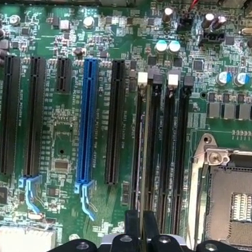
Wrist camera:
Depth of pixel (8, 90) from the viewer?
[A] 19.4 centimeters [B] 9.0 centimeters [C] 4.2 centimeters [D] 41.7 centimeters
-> A
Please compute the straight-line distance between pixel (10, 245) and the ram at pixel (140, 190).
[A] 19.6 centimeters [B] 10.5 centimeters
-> B
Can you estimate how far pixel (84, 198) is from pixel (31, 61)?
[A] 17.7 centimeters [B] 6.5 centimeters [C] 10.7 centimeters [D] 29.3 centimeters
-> C
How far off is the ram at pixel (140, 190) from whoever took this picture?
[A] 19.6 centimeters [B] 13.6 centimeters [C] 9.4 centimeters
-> A
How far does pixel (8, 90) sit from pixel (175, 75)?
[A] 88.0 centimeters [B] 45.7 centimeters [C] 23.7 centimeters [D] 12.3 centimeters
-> D
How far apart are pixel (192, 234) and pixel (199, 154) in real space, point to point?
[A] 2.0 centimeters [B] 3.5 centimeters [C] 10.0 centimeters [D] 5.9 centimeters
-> D
